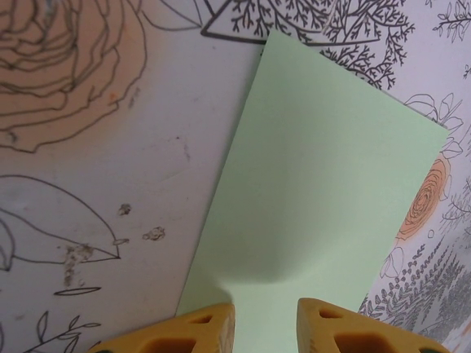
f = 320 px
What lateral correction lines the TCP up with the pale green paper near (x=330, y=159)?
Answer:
0.019m to the right
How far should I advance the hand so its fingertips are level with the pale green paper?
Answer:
0.017m
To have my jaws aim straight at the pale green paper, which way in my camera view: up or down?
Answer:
up
